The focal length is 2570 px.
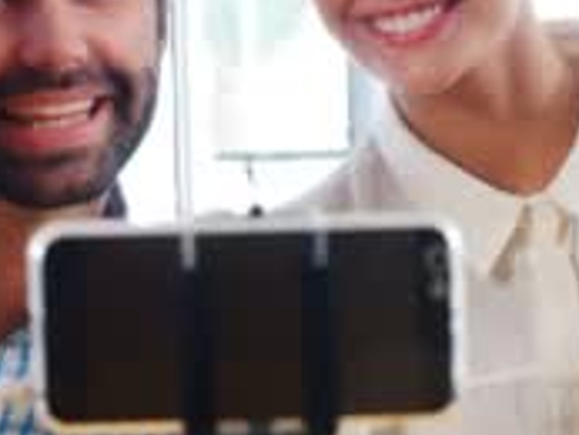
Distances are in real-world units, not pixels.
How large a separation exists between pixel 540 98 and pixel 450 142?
0.26ft

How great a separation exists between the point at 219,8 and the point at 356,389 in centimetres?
197

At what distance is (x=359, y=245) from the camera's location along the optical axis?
89 centimetres

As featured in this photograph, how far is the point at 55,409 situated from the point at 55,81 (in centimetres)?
98

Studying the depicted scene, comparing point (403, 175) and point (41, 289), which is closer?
point (41, 289)

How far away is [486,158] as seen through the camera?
2.01 m

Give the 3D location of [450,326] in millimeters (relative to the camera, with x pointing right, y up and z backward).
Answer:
(56, -38, -900)

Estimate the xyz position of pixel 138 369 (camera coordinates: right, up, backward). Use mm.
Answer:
(-52, -53, -897)

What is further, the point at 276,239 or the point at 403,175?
the point at 403,175

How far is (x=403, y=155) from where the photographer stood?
6.68 ft

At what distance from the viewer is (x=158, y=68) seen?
6.39 ft

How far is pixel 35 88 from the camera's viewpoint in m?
1.86

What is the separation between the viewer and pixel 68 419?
0.90 meters

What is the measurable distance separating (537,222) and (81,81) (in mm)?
370

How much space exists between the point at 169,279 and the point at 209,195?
2.15 metres

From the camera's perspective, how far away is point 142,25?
6.25 feet

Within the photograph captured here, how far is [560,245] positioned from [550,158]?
0.24 ft

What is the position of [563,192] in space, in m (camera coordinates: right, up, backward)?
(0.21, 0.02, -1.97)

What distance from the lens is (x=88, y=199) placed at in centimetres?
191

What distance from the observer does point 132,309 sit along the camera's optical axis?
890 mm
